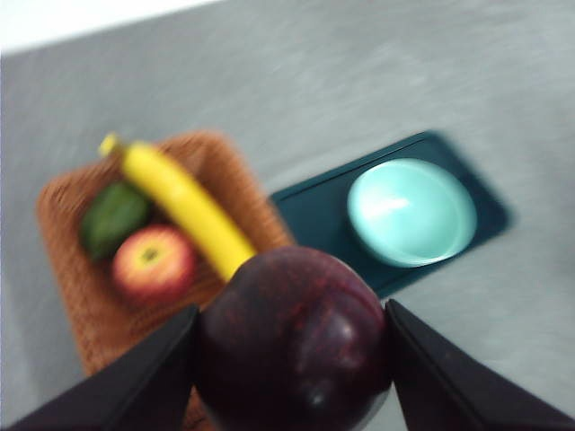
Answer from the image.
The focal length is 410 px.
the yellow banana depth (from camera) (centimetres)	40
the spot at pixel (557, 273) camera distance (centimetres)	47
pixel of the plum	(293, 346)
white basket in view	0.
